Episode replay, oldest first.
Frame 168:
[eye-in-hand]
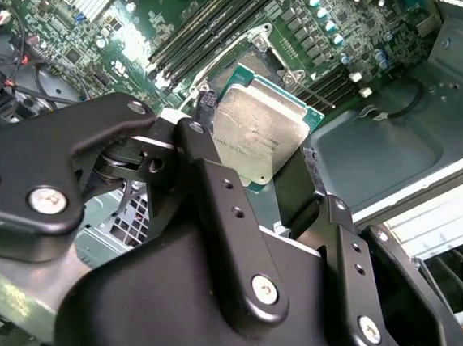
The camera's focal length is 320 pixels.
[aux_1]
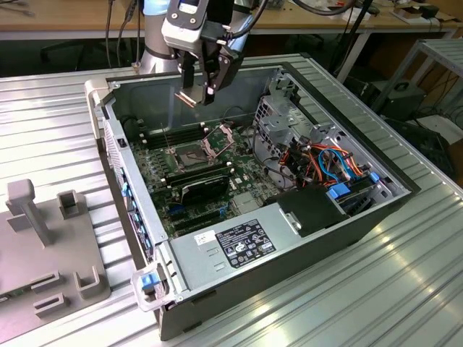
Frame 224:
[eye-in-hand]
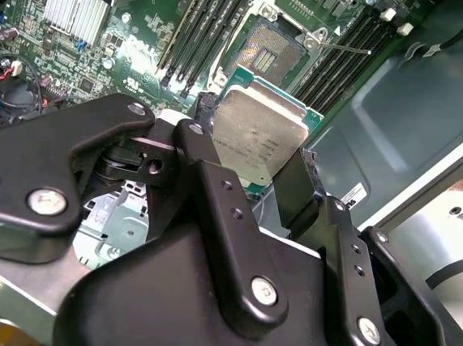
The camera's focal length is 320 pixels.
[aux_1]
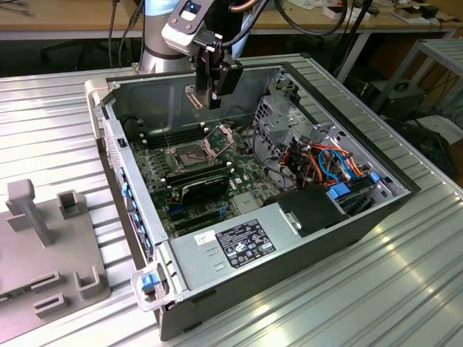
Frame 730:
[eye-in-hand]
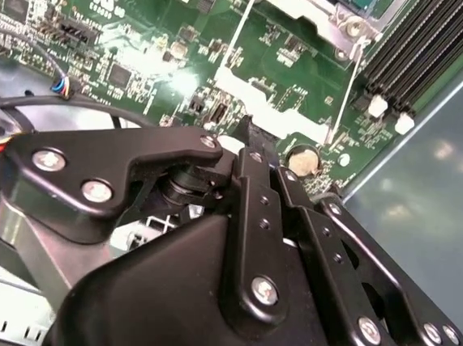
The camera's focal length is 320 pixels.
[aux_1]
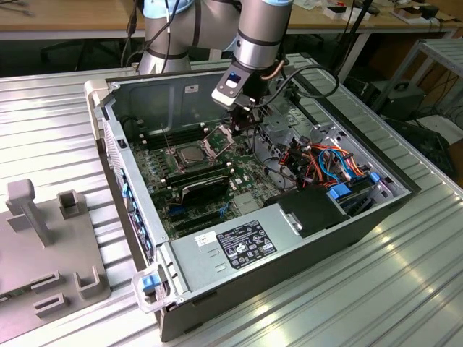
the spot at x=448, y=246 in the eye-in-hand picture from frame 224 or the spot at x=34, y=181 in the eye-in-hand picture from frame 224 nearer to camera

The spot at x=34, y=181 in the eye-in-hand picture from frame 224.

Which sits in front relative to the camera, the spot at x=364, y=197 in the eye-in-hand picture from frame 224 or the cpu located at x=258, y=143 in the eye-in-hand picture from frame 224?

The cpu located at x=258, y=143 in the eye-in-hand picture from frame 224 is nearer.

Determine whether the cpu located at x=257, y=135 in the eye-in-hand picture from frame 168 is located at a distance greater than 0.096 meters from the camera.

yes

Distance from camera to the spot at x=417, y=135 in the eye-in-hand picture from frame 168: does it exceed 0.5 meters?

no

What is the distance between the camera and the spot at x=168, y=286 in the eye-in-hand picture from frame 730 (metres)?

About 0.064 meters from the camera.

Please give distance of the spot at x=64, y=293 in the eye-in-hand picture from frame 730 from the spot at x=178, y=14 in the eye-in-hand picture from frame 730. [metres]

Close to 0.146 meters.

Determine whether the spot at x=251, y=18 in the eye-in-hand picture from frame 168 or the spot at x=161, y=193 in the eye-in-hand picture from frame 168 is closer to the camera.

The spot at x=161, y=193 in the eye-in-hand picture from frame 168 sits closer.

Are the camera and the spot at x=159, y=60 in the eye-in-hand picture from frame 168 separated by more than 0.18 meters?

yes

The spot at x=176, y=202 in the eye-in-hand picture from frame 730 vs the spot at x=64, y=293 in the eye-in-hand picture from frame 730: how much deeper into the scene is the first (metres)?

0.047 meters farther.

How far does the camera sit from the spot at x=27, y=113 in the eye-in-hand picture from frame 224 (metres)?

I'd say 0.313 meters.

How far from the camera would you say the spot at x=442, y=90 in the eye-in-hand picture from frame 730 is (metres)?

0.183 meters, roughly.

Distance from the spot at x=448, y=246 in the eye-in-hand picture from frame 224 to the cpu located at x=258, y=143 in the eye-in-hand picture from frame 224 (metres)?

The distance is about 0.313 meters.

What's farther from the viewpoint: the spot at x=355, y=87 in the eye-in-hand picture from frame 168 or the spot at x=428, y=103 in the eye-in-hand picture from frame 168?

The spot at x=355, y=87 in the eye-in-hand picture from frame 168, by depth.

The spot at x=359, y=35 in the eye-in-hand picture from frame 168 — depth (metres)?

I'd say 0.297 meters.

